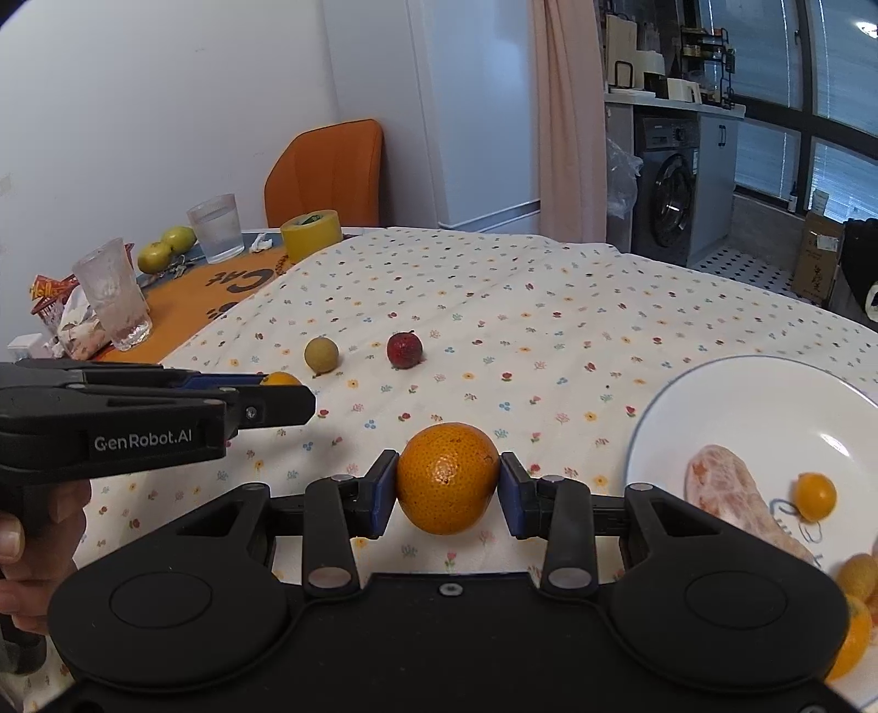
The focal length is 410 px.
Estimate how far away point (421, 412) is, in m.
0.25
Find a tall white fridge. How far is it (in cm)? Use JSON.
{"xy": [446, 75], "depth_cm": 77.2}
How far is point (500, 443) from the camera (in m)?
0.22
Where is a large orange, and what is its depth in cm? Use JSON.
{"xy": [449, 466], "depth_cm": 12.4}
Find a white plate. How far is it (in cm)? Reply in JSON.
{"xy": [791, 419], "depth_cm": 17.7}
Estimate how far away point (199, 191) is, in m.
0.99
